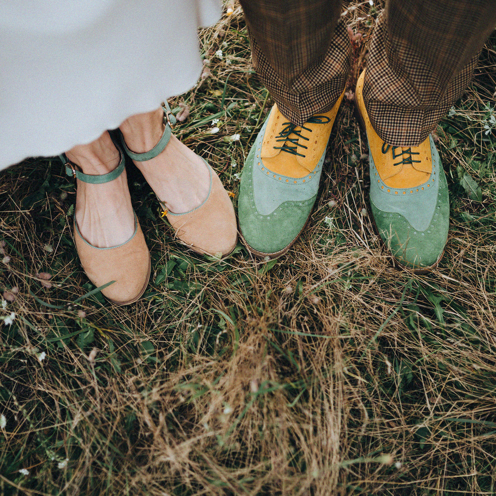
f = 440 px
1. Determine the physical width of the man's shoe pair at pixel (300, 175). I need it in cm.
About 28.1 cm across.
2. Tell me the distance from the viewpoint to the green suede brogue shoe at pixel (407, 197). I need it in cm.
I'd estimate 58.7 cm.
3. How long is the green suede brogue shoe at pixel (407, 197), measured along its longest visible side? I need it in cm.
Around 28.0 cm, longest side.
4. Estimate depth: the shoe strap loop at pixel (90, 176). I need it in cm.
The shoe strap loop at pixel (90, 176) sits about 54.4 cm away.
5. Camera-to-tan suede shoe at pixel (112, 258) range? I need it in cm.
It's roughly 57.4 cm from the lens.
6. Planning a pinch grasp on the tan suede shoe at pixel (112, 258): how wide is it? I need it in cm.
8.9 cm wide.
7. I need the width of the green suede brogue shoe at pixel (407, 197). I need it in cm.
Best guess: 10.5 cm.
